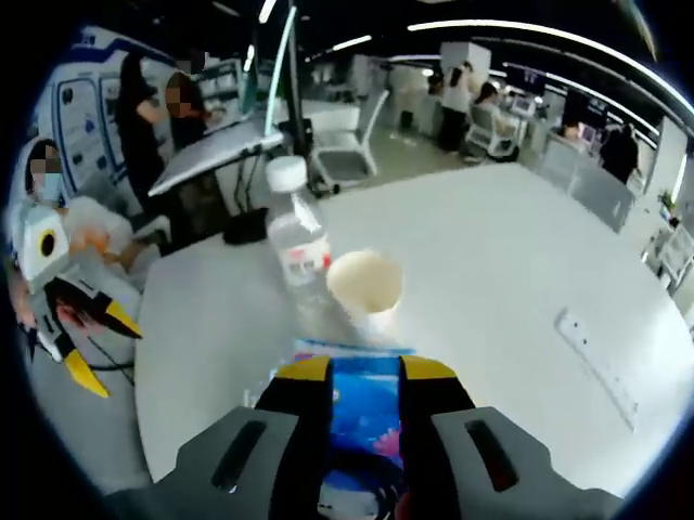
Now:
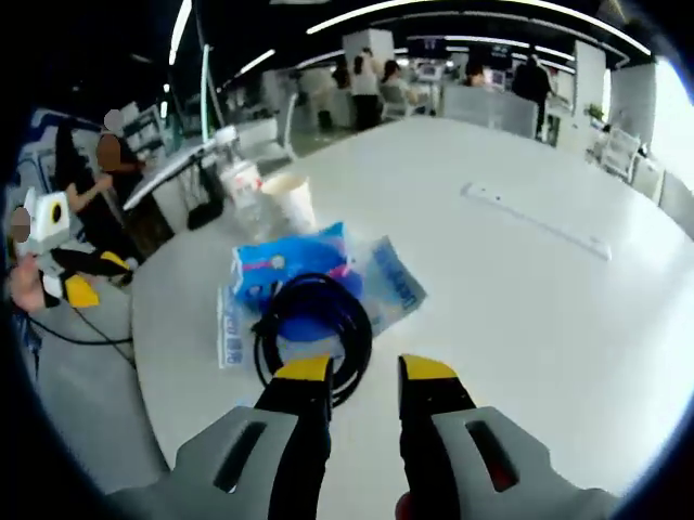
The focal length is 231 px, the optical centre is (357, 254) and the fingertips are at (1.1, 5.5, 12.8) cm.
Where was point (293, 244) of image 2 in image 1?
[354, 385]
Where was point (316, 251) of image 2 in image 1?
[377, 403]
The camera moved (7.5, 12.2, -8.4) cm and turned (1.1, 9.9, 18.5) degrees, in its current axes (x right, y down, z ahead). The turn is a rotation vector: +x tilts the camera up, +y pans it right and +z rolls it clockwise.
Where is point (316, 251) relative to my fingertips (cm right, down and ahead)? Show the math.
In image 1: (377, 403)
Lens distortion: too large to triangulate
Depth ≈ 24.8 cm
Right of the camera = (x - centre x) * depth / focal length = (316 - 357) * 24.8 / 231 = -4.4 cm
Down from the camera = (y - centre y) * depth / focal length = (251 - 254) * 24.8 / 231 = -0.3 cm
From the fingertips = (right, down, depth) - fingertips = (-4.4, -0.3, 24.8) - (1.1, 5.5, 12.8) = (-5.5, -5.8, 12.0) cm
Between the fingers? no
